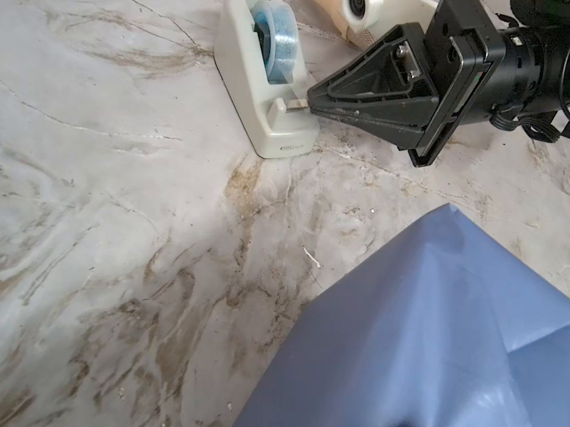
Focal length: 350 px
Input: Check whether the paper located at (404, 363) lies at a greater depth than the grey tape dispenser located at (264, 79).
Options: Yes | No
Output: No
